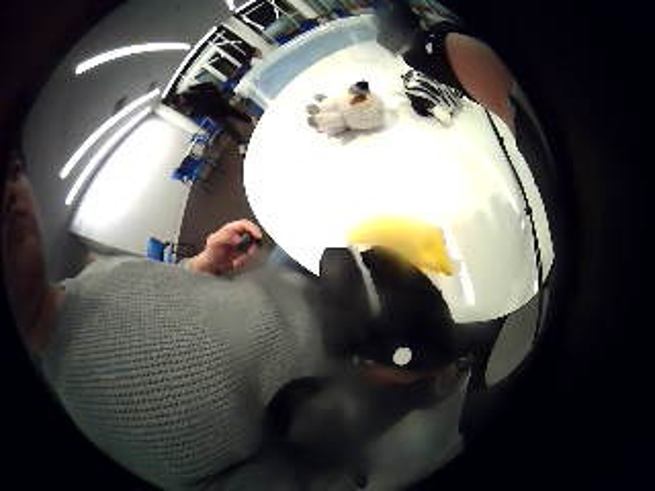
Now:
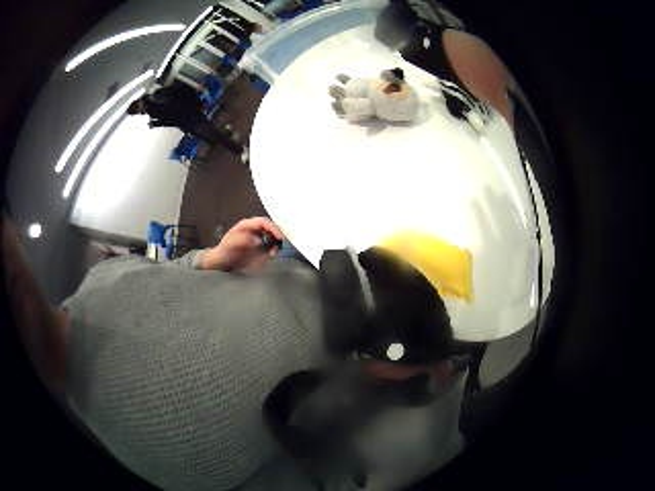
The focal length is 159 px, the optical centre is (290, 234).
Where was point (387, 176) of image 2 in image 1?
[358, 176]
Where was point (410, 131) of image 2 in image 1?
[380, 136]
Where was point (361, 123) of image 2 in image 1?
[338, 135]
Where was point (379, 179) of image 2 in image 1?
[351, 179]
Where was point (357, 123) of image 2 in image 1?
[334, 136]
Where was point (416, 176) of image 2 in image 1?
[383, 173]
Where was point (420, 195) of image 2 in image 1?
[387, 187]
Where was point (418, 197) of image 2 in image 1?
[385, 189]
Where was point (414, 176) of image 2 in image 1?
[381, 173]
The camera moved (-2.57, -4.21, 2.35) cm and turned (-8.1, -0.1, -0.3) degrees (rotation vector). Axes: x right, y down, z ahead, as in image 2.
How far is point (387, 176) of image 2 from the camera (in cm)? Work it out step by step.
Same point in image 1: (358, 176)
Lens distortion: too large to triangulate
Depth ≈ 18.8 cm
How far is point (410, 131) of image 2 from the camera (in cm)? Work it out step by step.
Same point in image 1: (380, 136)
Lens distortion: too large to triangulate
Depth ≈ 16.8 cm
